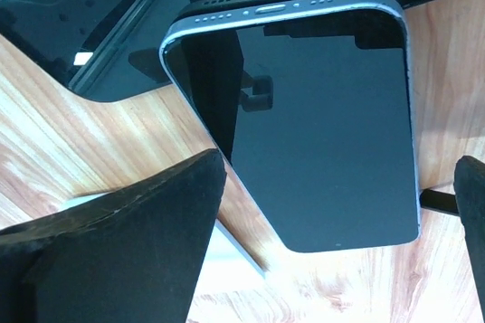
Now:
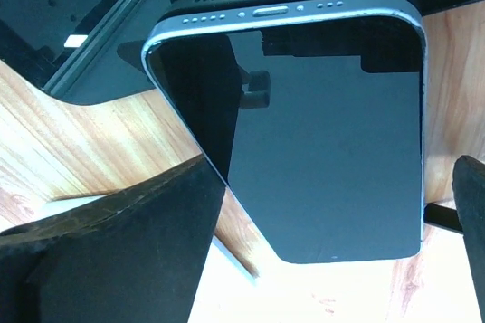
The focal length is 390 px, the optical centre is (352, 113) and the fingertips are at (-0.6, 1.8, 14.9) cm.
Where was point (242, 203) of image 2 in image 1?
[251, 193]
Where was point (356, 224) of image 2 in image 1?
[357, 209]
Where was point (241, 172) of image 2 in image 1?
[248, 160]
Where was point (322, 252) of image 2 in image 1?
[326, 240]
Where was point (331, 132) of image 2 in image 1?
[328, 118]
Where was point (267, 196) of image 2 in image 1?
[274, 186]
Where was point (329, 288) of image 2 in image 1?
[335, 279]
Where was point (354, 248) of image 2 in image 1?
[356, 234]
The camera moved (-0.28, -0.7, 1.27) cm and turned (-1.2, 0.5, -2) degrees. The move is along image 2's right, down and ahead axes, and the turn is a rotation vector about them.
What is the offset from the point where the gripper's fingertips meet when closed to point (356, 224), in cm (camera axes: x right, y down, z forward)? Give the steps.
In image 1: (357, 209)
Lens distortion: small
Without the rotation = (357, 209) rotated by (1.2, -0.5, 2) degrees = (350, 200)
Parallax in y = 200 - 224 = -24 px
Pixels from centre = 200 - 113 = 87 px
Depth = (focal length * move down - pixels from centre * move ahead) / parallax = (390 * (-0.7) - 87 * 1.27) / (-24) = (-273 - 110.49) / (-24) = -383.49 / (-24) = 16.0 cm
Right of the camera = (x - centre x) * depth / focal length = (356 - 352) * 16.0 / 390 = 0.2 cm
Down from the camera = (y - centre y) * depth / focal length = (224 - 113) * 16.0 / 390 = 4.6 cm
Offset = (right, down, depth) - fingertips = (0.2, 4.6, 16.0) - (-0.6, 1.8, 14.9) = (0.8, 2.8, 1.1) cm
Between the fingers? no
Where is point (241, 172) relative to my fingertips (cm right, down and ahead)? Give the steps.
In image 1: (248, 160)
Lens distortion: small
Without the rotation = (248, 160) rotated by (1.2, -0.5, 2) degrees = (243, 148)
Parallax in y = 148 - 172 = -24 px
Pixels from centre = 148 - 113 = 35 px
Depth = (focal length * move down - pixels from centre * move ahead) / parallax = (390 * (-0.7) - 35 * 1.27) / (-24) = (-273 - 44.45) / (-24) = -317.45 / (-24) = 13.2 cm
Right of the camera = (x - centre x) * depth / focal length = (241 - 352) * 13.2 / 390 = -3.8 cm
Down from the camera = (y - centre y) * depth / focal length = (172 - 113) * 13.2 / 390 = 2.0 cm
Offset = (right, down, depth) - fingertips = (-3.8, 2.0, 13.2) - (-0.6, 1.8, 14.9) = (-3.2, 0.2, -1.7) cm
Between the fingers? maybe
